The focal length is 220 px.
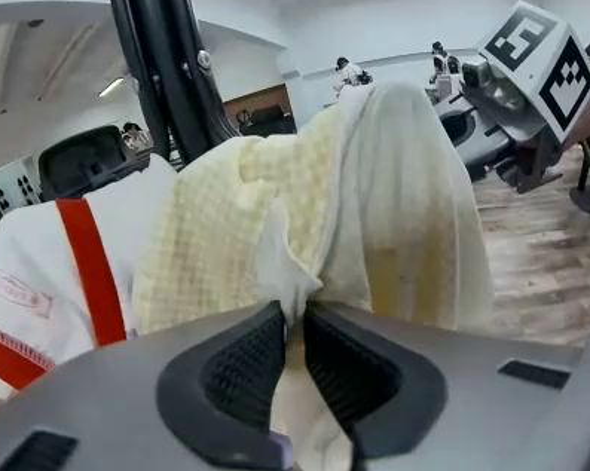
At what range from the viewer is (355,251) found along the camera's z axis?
0.097m

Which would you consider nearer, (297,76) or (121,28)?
(121,28)

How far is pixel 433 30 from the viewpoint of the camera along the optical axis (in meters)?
2.726

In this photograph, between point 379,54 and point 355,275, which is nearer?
point 355,275

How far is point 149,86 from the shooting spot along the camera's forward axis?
0.357 ft

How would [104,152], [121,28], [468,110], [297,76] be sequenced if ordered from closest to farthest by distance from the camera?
[121,28] < [468,110] < [104,152] < [297,76]

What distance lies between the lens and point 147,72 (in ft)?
0.339

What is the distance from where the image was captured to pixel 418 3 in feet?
8.085

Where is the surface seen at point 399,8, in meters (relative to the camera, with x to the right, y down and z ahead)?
(1.995, -4.135, 2.631)

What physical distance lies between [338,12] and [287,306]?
5206 mm

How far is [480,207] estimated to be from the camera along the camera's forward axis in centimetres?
149.9

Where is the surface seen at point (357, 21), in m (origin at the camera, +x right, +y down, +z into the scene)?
(1.231, -4.032, 3.009)

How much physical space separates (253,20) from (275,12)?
128.5cm

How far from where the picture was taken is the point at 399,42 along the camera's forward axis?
10.101ft

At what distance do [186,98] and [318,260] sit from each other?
0.431 ft

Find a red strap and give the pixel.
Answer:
(89,269)

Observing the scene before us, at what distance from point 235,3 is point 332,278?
12.146ft

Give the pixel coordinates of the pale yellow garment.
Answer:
[390,196]

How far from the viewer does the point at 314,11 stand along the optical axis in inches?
119.82
